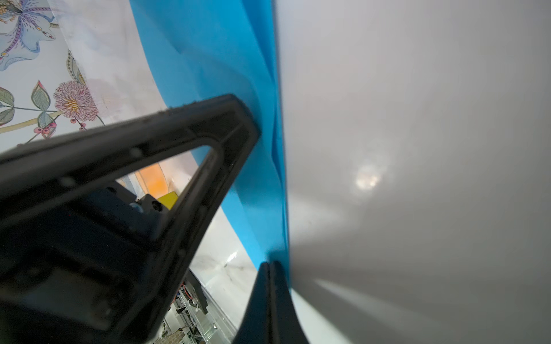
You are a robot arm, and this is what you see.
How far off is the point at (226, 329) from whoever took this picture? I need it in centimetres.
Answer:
27.2 centimetres
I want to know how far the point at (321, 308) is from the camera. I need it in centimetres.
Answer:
8.2 centimetres
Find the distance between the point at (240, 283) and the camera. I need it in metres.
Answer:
0.151 metres
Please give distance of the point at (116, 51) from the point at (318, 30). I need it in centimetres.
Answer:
18.5 centimetres
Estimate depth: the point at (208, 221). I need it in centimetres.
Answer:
6.7 centimetres
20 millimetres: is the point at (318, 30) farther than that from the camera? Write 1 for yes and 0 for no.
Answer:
1
